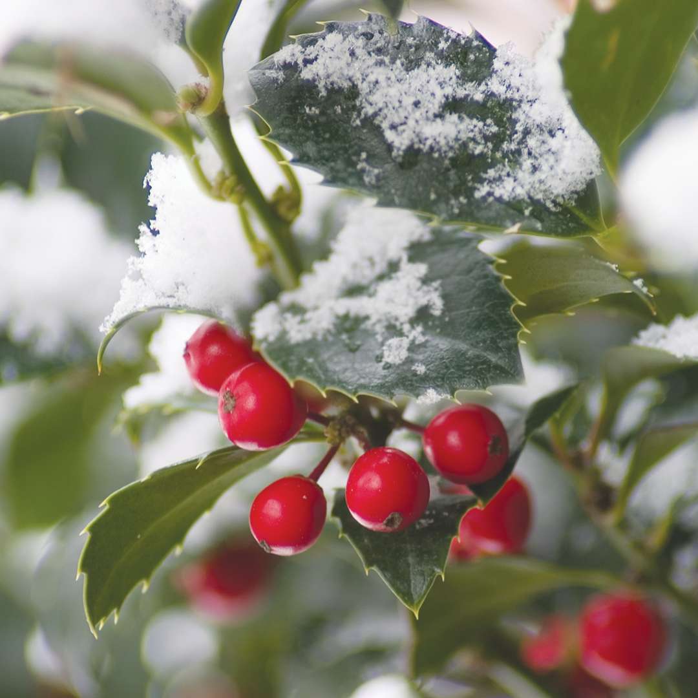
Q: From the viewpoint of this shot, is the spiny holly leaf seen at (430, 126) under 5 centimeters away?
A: Nope
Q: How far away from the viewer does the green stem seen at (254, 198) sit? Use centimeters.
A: 12.9 centimeters
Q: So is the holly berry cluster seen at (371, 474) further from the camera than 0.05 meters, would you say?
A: Yep
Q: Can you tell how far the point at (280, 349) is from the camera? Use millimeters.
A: 119 millimeters
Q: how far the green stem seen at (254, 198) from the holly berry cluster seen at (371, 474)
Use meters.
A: 0.034 meters
